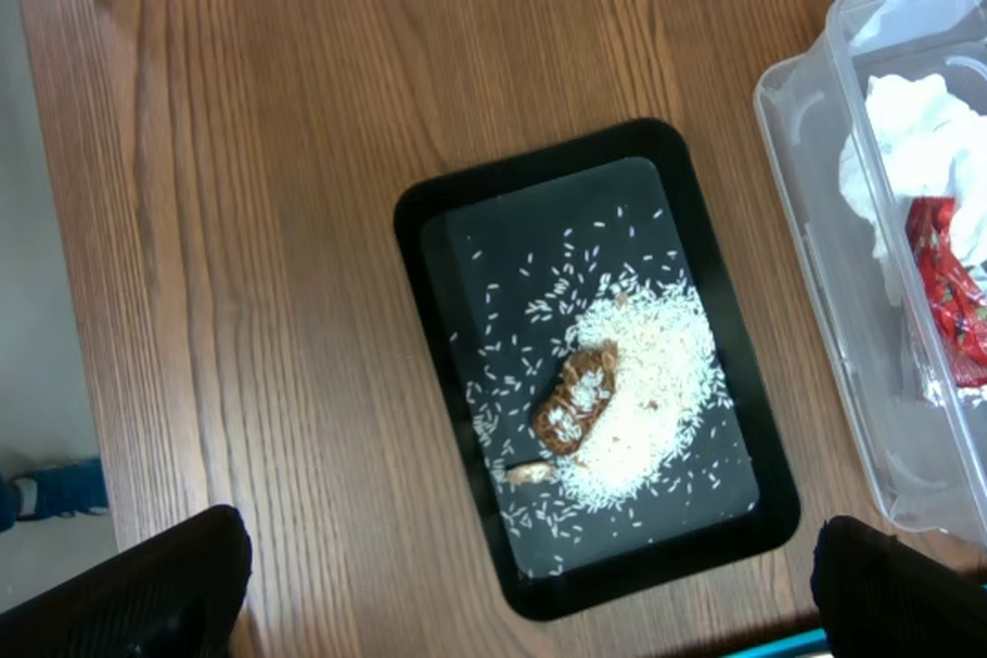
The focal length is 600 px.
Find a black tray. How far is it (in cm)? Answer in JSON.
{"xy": [485, 216], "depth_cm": 39.6}
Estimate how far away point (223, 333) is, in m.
0.391
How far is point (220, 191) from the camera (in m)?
0.396
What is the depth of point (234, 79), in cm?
40.1
